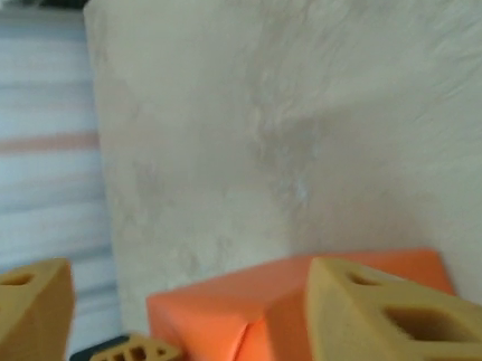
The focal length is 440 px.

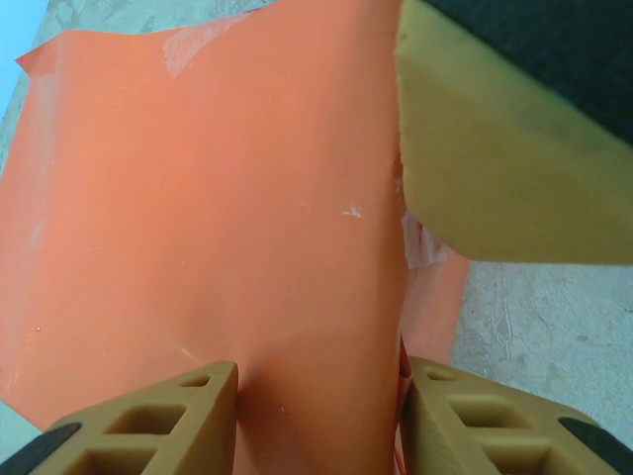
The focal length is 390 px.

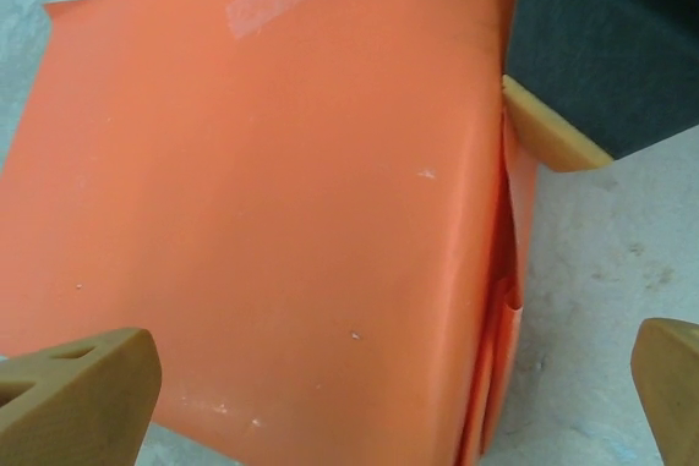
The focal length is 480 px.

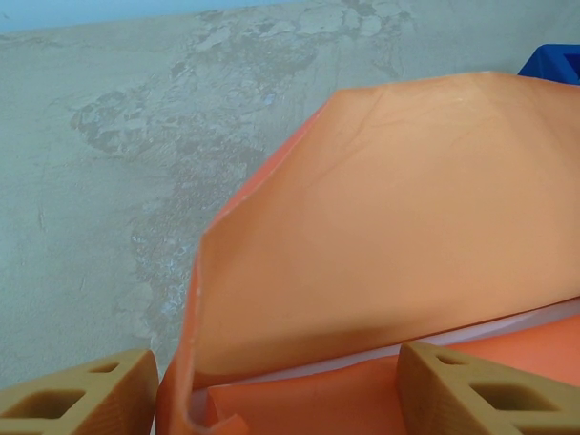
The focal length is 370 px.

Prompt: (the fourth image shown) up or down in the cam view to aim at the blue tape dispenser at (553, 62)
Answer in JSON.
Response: {"estimate": "up"}

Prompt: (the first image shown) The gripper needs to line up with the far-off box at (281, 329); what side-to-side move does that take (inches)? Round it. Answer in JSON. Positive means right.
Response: {"right_in": 2}

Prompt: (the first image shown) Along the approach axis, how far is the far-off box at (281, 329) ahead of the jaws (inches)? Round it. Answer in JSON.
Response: {"estimate_in": 3}

